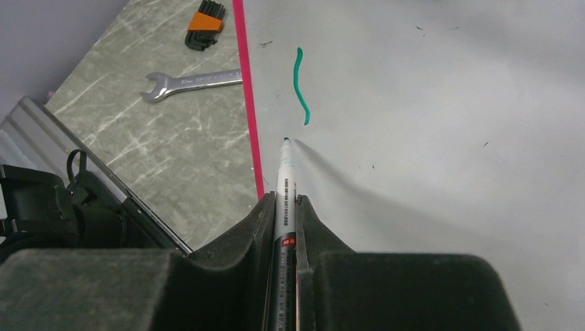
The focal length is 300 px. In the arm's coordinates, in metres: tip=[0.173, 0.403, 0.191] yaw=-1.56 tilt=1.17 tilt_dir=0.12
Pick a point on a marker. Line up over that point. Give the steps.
Marker: pixel (283, 268)
Spot straight below the gripper: (286, 201)
Gap right in the picture ≈ 0.012 m
Gap up in the picture ≈ -0.029 m
Picture right, in the arm's axes = (cos(yaw), sin(yaw)) = (cos(-1.56), sin(-1.56)) = (0.011, -1.000)
Picture up, in the arm's axes = (-sin(yaw), cos(yaw)) = (1.000, 0.011)
Move = gap right × picture right + gap up × picture up = 0.012 × (0.011, -1.000) + (-0.029) × (1.000, 0.011) = (-0.029, -0.012) m
Target = tip + move = (0.173, 0.403) + (-0.029, -0.012) = (0.144, 0.391) m
Length of the move = √((-0.029)² + (-0.012)²) = 0.031 m
Lined up to begin with (within 0.02 m)? 0.031 ≥ 0.02, so no
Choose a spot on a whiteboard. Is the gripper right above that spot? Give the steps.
Whiteboard: pixel (439, 144)
Spot straight below the gripper: (286, 201)
Gap right in the picture ≈ 0.079 m
Gap up in the picture ≈ 0.033 m
Picture right, in the arm's axes = (cos(yaw), sin(yaw)) = (cos(-1.56), sin(-1.56)) = (0.011, -1.000)
Picture up, in the arm's axes = (-sin(yaw), cos(yaw)) = (1.000, 0.011)
Move = gap right × picture right + gap up × picture up = 0.079 × (0.011, -1.000) + 0.033 × (1.000, 0.011) = (0.034, -0.079) m
Target = tip + move = (0.173, 0.403) + (0.034, -0.079) = (0.207, 0.324) m
Length of the move = √(0.034² + (-0.079)²) = 0.086 m
Lined up (within 0.02 m)? 0.086 ≥ 0.02, so no
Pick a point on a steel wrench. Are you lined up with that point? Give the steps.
Steel wrench: pixel (171, 85)
Spot straight below the gripper: (286, 201)
Gap right in the picture ≈ -0.218 m
Gap up in the picture ≈ 0.193 m
Picture right, in the arm's axes = (cos(yaw), sin(yaw)) = (cos(-1.56), sin(-1.56)) = (0.011, -1.000)
Picture up, in the arm's axes = (-sin(yaw), cos(yaw)) = (1.000, 0.011)
Move = gap right × picture right + gap up × picture up = -0.218 × (0.011, -1.000) + 0.193 × (1.000, 0.011) = (0.191, 0.220) m
Target = tip + move = (0.173, 0.403) + (0.191, 0.220) = (0.364, 0.623) m
Length of the move = √(0.191² + 0.220²) = 0.291 m
Lined up (within 0.02 m)? 0.291 ≥ 0.02, so no
